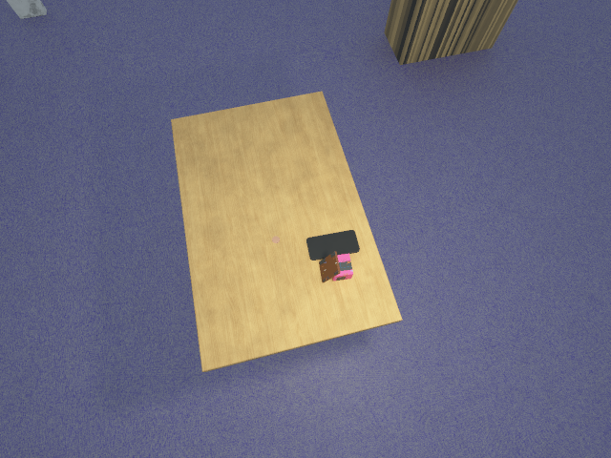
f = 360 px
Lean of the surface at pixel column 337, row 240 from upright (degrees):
90
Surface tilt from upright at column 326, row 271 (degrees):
28
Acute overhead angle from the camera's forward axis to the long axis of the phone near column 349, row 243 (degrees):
79
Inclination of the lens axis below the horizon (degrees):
66
